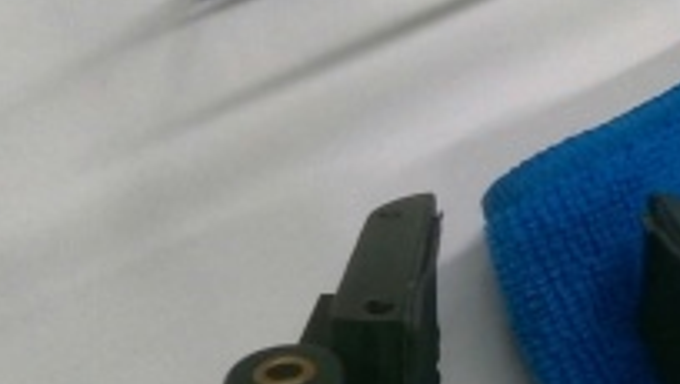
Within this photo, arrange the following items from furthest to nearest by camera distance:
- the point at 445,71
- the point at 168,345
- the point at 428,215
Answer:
1. the point at 445,71
2. the point at 168,345
3. the point at 428,215

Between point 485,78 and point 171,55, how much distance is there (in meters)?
0.059

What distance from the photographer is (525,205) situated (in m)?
0.101

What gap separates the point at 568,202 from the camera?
0.101 metres

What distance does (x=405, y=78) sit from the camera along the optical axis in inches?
5.57

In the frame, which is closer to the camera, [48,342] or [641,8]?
[48,342]

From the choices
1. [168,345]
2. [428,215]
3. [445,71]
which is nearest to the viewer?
[428,215]

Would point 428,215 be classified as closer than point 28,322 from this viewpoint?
Yes

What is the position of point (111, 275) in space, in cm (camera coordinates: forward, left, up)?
(12.6, 3.7, -1.4)

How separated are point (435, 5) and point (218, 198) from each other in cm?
5.9

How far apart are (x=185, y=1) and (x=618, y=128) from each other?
87 millimetres

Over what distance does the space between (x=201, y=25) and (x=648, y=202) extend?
3.62 inches

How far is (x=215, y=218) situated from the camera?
0.427 feet

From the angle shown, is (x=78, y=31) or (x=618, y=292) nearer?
(x=618, y=292)

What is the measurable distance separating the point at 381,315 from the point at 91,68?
9.1 centimetres

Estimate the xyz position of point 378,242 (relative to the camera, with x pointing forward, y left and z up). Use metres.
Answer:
(0.087, -0.005, -0.006)

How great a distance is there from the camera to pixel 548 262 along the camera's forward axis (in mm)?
97

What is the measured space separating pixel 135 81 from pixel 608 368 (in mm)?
98

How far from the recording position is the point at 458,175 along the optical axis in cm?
13.3

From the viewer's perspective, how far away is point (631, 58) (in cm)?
14.3

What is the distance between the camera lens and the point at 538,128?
0.448 feet

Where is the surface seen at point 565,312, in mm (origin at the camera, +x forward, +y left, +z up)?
(94, -31, -16)

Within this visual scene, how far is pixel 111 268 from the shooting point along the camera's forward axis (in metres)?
0.127
